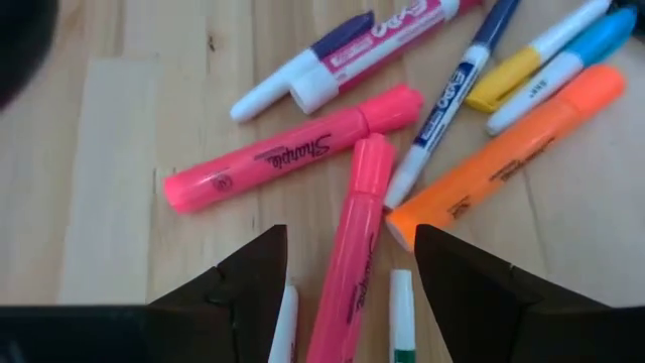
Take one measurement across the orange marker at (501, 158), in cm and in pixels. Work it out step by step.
Physical size ≈ 11.9 cm
Edges: (396, 235), (620, 73)
Size in pixels = √((620 − 396)² + (235 − 73)²) = 276 px
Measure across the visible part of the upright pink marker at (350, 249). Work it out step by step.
Physical size ≈ 1.5 cm
Edges: (335, 246), (371, 254)
Size in pixels = √((371 − 335)² + (254 − 246)²) = 37 px
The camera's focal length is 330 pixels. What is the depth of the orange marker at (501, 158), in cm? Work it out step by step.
Distance = focal length × physical size / size in pixels = 330 × 11.9 / 276 = 14.2 cm
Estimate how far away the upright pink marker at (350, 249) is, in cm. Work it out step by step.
Distance = focal length × physical size / size in pixels = 330 × 1.5 / 37 = 13.4 cm
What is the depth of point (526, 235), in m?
0.139
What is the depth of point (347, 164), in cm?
15.5
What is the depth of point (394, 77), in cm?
16.4
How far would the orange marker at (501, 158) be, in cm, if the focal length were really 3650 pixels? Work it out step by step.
Distance = focal length × physical size / size in pixels = 3650 × 11.9 / 276 = 157.4 cm
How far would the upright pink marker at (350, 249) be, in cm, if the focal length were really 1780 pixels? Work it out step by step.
Distance = focal length × physical size / size in pixels = 1780 × 1.5 / 37 = 72.2 cm
